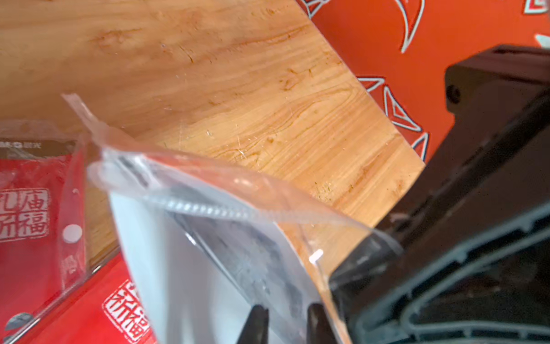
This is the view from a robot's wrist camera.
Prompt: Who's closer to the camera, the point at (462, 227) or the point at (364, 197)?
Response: the point at (462, 227)

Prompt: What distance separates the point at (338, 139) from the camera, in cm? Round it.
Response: about 45 cm

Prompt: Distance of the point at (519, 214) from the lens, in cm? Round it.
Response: about 7 cm

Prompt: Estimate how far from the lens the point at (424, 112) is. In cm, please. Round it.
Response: about 58 cm

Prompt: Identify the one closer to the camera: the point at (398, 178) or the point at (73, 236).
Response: the point at (73, 236)

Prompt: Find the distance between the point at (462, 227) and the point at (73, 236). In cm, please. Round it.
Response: about 26 cm

